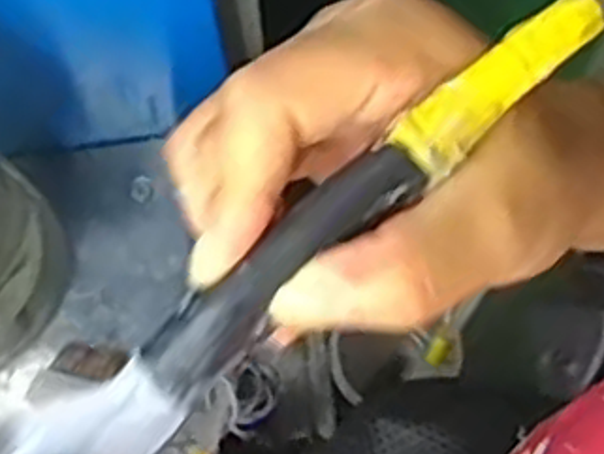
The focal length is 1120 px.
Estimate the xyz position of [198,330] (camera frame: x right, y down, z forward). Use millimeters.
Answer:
(-21, 21, 232)

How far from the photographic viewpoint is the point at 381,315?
229 mm

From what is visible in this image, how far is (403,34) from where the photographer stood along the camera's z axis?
0.237 m

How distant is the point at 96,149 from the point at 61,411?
41.3 cm

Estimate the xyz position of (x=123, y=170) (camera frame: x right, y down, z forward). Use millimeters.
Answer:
(-100, -31, 623)

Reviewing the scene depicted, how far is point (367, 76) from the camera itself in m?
0.231

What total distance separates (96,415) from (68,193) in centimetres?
41.0

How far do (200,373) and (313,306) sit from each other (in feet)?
0.090

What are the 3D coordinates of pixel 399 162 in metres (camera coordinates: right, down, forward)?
(0.020, -0.013, 0.232)

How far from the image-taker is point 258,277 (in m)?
0.230

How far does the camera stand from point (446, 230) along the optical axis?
0.232 metres

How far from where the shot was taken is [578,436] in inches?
12.01

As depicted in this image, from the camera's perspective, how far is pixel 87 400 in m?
0.231

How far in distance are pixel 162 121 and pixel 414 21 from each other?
390mm

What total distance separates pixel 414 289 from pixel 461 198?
0.023 meters

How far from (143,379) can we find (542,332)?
148 millimetres

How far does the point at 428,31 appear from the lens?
240 millimetres

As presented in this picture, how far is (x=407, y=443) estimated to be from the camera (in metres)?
0.443
